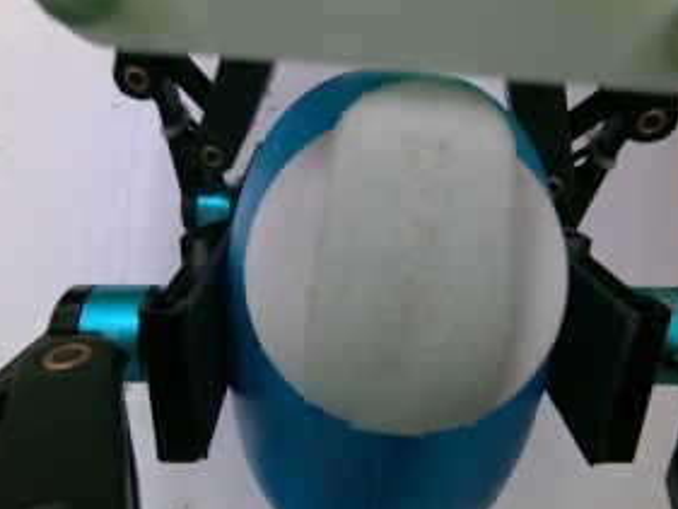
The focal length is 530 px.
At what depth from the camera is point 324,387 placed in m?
0.065

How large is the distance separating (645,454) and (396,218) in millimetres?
271

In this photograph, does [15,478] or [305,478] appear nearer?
[15,478]

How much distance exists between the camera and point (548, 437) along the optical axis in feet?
0.873

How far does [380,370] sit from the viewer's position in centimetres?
6.4

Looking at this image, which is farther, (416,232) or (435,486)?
(435,486)

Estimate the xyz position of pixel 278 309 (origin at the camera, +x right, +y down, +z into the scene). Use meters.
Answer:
(-0.008, 0.007, 0.069)

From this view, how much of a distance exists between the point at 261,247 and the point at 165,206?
22.9 centimetres

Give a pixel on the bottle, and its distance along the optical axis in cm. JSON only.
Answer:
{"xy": [389, 476], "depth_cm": 8.1}

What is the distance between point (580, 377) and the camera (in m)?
0.088

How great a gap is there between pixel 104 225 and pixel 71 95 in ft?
0.255

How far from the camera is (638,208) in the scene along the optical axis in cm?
27.2

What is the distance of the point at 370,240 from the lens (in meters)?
0.062

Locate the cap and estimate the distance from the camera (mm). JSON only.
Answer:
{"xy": [401, 271], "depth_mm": 62}

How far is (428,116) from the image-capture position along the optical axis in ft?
0.209

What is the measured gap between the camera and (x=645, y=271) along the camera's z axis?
26.9 centimetres

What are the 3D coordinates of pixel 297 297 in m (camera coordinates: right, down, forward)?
(-0.005, 0.006, 0.068)

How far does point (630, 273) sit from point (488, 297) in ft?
0.804

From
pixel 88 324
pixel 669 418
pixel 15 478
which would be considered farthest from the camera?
pixel 669 418
